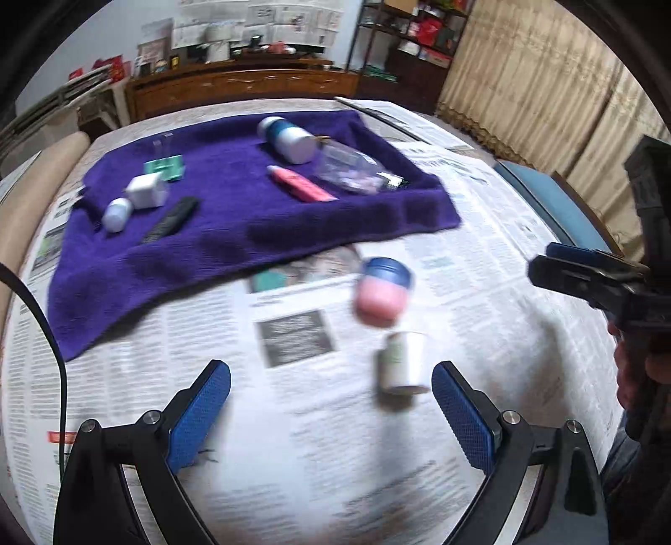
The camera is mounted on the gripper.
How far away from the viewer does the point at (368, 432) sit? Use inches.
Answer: ~5.0 inches
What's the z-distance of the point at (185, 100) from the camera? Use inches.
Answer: ~49.7 inches
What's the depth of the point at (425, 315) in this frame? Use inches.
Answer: ~7.0 inches
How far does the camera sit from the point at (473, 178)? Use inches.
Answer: ~13.6 inches
